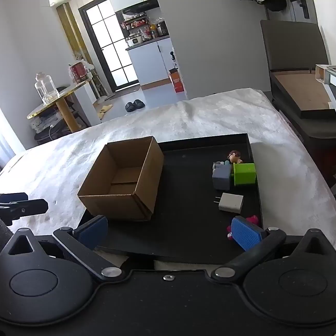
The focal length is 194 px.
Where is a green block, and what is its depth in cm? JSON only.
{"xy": [244, 174], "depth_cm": 38.5}
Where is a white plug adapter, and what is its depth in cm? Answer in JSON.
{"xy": [231, 203], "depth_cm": 37.3}
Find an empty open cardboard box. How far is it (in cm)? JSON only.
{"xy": [122, 178], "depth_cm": 53.8}
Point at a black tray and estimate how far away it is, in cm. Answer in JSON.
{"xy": [189, 207], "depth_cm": 41.7}
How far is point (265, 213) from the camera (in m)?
0.342
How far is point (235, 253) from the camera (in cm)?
30.7
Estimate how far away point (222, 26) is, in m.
1.273
